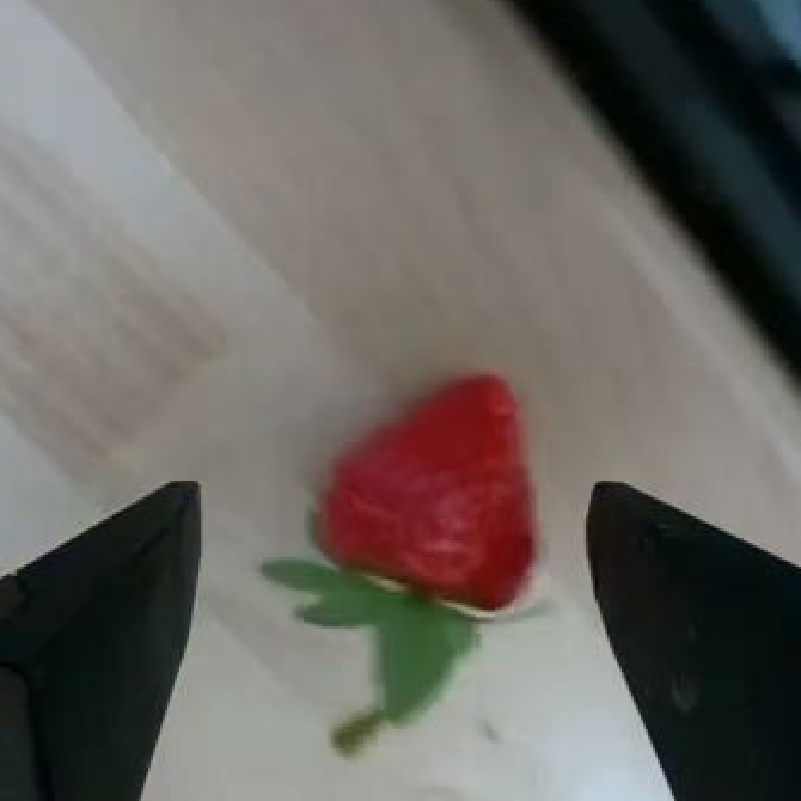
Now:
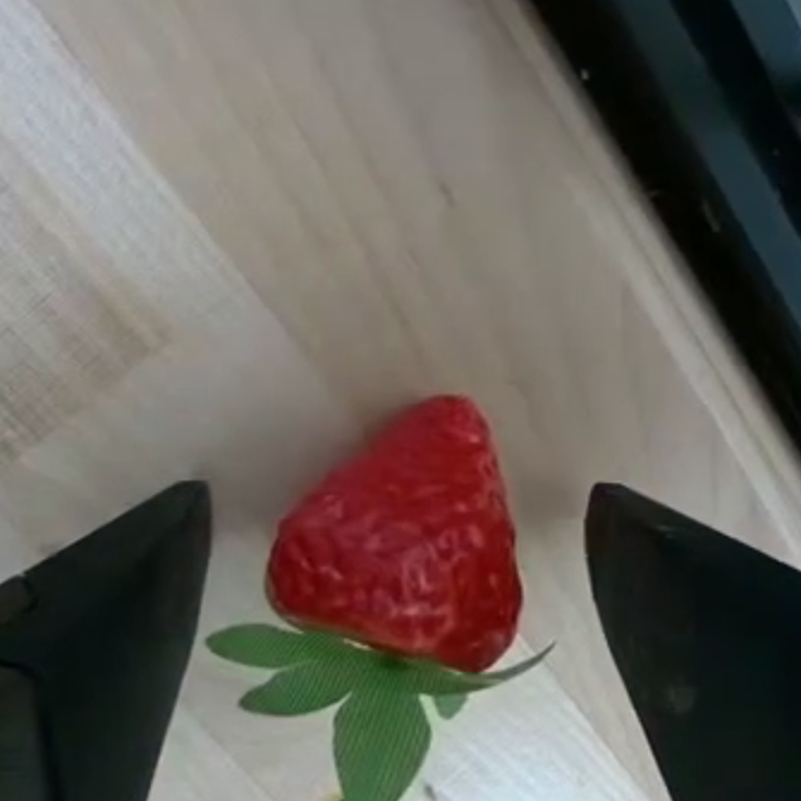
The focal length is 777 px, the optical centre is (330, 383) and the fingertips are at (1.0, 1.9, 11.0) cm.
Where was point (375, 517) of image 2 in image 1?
[409, 475]
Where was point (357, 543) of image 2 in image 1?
[392, 496]
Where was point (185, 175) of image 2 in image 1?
[229, 200]
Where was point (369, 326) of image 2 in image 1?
[401, 317]
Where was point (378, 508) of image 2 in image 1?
[412, 467]
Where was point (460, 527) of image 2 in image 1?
[488, 483]
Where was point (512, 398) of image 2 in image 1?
[537, 371]
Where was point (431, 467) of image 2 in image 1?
[461, 434]
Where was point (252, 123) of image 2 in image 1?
[282, 147]
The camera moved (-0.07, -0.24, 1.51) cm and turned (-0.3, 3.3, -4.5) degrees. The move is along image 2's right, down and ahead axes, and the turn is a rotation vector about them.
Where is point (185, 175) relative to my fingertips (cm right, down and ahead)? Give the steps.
Same point in image 1: (229, 200)
Lens distortion: small, but the parallax is too slight for a reliable depth
Depth by eye ≈ 9.4 cm
Right of the camera = (x - centre x) · depth / focal length = (185 - 330) · 9.4 / 777 = -1.8 cm
Down from the camera = (y - centre y) · depth / focal length = (175 - 383) · 9.4 / 777 = -2.5 cm
From the fingertips = (right, down, depth) - fingertips = (-1.8, -2.5, 9.4) - (1.0, 1.9, 11.0) = (-2.8, -4.4, -1.6) cm
Would the fingertips close on that exact spot? no
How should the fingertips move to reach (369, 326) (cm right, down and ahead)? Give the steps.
Same point in image 1: (401, 317)
Lens distortion: small
With the camera's turn undone = (401, 317) rotated by (0.3, -3.3, 4.5) degrees = (361, 317)
Disparity in y = 317 - 326 = -9 px, too small to triangulate
Depth by eye ≈ 10.2 cm
Right of the camera = (x - centre x) · depth / focal length = (369 - 330) · 10.2 / 777 = 0.5 cm
Down from the camera = (y - centre y) · depth / focal length = (326 - 383) · 10.2 / 777 = -0.7 cm
From the fingertips = (right, down, depth) - fingertips = (0.5, -0.7, 10.2) - (1.0, 1.9, 11.0) = (-0.5, -2.6, -0.8) cm
Would the fingertips close on that exact spot? no
